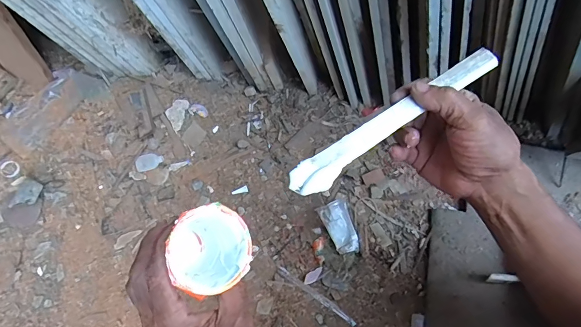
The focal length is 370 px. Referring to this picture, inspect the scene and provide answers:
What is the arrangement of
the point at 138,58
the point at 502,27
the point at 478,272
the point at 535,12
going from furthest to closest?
the point at 138,58
the point at 478,272
the point at 502,27
the point at 535,12

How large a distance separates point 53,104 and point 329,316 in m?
0.773

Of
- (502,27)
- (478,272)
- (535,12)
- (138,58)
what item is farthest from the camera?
(138,58)

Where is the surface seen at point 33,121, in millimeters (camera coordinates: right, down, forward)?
(-584, -95, 845)

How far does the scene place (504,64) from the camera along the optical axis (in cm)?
63.3

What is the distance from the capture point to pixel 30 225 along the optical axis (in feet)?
2.582

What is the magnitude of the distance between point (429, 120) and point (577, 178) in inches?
22.39

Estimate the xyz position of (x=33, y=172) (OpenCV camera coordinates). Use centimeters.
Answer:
(-56.9, 2.0, 82.4)

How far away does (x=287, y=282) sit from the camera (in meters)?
0.726

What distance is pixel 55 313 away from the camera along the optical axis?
2.370 feet

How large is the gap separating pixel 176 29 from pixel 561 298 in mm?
659

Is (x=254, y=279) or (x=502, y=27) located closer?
(x=502, y=27)

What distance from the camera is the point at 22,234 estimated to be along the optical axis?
791 mm

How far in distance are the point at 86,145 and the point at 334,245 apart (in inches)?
22.97

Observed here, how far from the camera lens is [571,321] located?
0.364m

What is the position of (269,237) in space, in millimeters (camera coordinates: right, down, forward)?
(-42, 152, 759)

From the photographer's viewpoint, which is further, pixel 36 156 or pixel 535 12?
pixel 36 156

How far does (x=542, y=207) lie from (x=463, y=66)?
151 mm

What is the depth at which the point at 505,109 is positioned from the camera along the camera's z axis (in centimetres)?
74.7

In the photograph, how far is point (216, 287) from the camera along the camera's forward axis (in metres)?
0.301

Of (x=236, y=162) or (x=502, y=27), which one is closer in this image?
(x=502, y=27)

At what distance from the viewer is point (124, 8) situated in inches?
27.59

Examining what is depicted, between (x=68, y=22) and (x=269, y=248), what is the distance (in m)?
0.558
